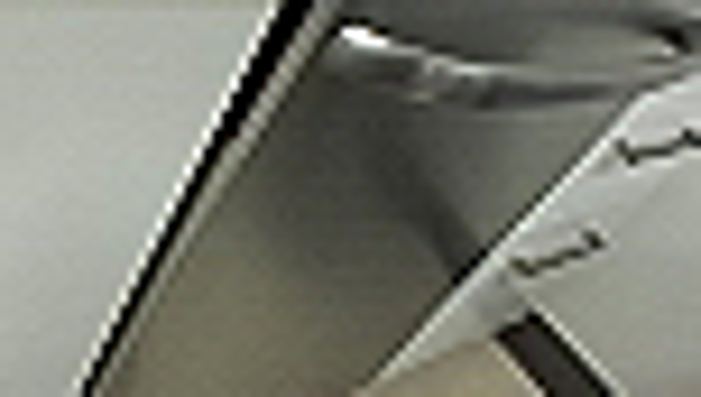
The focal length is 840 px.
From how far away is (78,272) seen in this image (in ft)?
1.892

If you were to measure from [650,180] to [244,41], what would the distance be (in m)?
1.062

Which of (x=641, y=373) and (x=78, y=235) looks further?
(x=641, y=373)

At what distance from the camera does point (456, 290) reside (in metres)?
1.204

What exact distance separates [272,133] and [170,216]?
0.109 metres

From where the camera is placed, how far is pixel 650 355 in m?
1.533

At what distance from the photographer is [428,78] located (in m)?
0.537

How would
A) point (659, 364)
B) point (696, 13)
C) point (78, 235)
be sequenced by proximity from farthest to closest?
point (659, 364)
point (696, 13)
point (78, 235)

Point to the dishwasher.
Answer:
(382, 207)

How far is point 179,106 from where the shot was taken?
501 mm

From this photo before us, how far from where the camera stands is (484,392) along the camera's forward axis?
160.6 centimetres

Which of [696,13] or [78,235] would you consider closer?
[78,235]

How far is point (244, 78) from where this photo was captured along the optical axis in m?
0.538

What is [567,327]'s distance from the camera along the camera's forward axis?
1615mm

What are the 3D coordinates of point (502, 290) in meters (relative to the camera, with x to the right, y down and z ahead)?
(0.237, 0.147, 1.391)

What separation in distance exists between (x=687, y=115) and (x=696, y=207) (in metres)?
0.258

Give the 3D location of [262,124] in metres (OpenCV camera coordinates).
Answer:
(-0.058, -0.049, 0.546)

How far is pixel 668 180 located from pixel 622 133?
0.392 m
